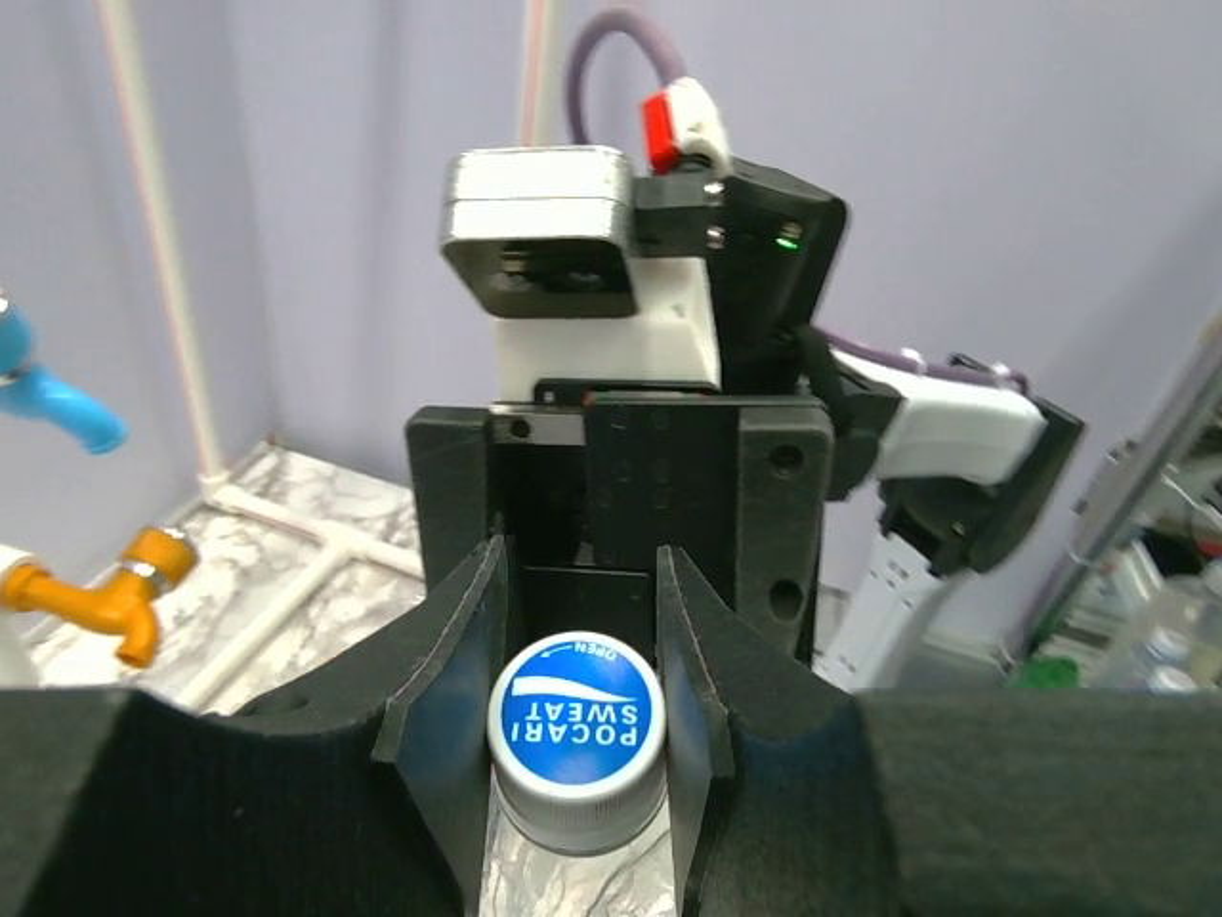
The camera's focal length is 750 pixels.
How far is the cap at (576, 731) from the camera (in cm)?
11.9
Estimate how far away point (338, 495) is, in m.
0.99
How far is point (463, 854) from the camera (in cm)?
10.2
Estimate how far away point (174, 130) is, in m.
0.74
